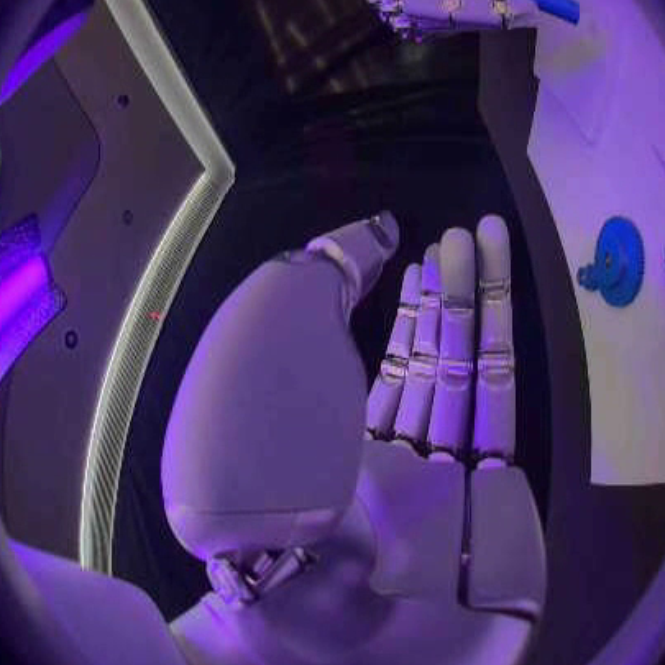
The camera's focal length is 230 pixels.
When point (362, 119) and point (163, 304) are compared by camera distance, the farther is point (163, 304).
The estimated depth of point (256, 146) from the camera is 1.252 metres.
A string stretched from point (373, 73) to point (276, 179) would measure 0.711 metres.
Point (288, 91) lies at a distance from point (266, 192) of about 0.524 metres.
